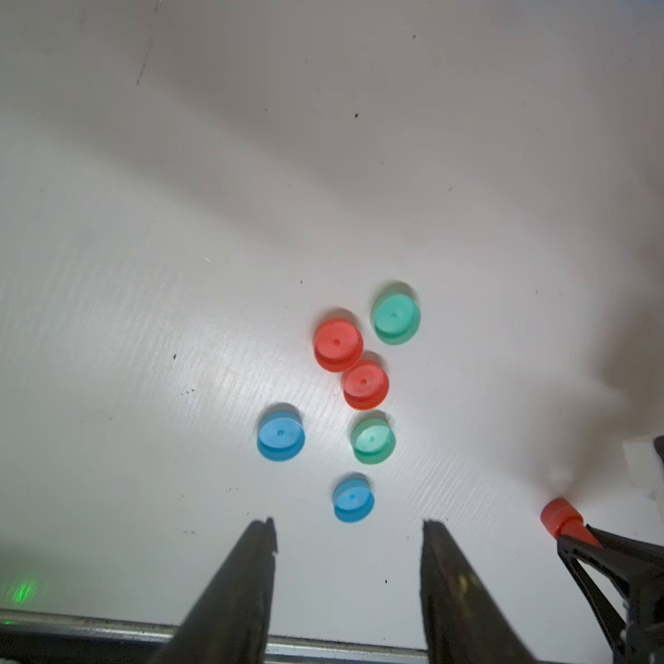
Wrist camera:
Please find the distance between the green caps near (395, 318) and the gripper's fingertips.
That's about 12.3 cm.
Please find the distance between the red caps near (338, 342) and the gripper's fingertips.
That's about 11.1 cm.
